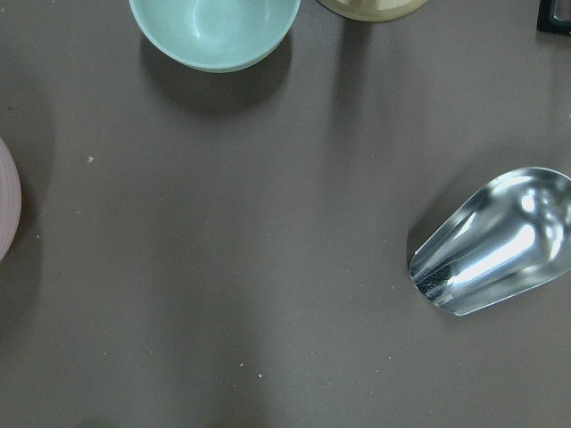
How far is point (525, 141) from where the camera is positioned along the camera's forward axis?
0.372 meters

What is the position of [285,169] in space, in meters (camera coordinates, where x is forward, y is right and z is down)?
(0.370, -0.001, -0.039)

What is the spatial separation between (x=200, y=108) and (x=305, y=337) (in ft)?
0.741

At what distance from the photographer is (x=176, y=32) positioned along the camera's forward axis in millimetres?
349

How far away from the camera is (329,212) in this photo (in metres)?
0.370

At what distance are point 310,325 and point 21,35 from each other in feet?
1.204

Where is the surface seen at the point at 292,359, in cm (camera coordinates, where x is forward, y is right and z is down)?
(36.9, 0.5, 13.2)

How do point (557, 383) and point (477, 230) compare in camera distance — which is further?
point (557, 383)

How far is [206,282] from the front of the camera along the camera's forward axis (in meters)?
0.369

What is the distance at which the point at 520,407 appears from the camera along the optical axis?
1.219ft

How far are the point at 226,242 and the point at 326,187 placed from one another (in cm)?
10.2

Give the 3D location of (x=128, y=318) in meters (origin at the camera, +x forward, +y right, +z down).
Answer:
(0.368, -0.141, 0.095)

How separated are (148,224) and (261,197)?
0.341 feet

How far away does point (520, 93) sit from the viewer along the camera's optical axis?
1.222ft

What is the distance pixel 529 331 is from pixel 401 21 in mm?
302

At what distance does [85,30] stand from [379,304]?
14.19 inches

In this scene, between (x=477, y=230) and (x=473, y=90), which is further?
(x=473, y=90)

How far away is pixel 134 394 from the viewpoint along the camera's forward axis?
0.367m

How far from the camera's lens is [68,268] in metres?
0.367

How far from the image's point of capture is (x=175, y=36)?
0.347 meters
